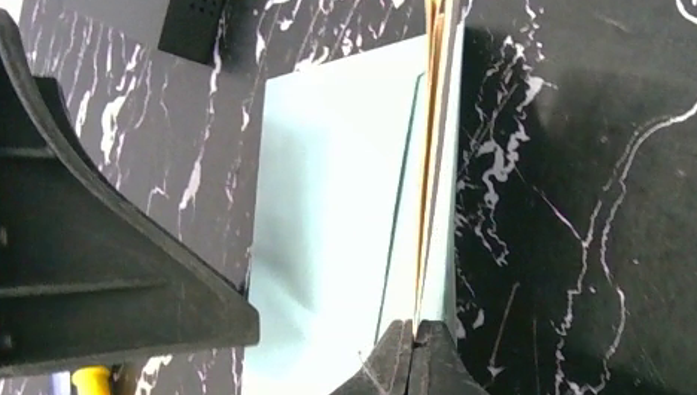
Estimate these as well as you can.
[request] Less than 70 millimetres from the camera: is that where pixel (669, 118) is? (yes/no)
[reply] No
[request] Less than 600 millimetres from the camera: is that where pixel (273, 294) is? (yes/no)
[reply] Yes
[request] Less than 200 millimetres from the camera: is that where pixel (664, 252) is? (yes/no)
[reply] Yes
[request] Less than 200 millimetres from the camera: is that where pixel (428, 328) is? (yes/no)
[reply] Yes
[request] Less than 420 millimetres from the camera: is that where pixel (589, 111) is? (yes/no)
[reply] Yes
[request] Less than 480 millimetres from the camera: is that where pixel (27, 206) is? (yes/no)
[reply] Yes
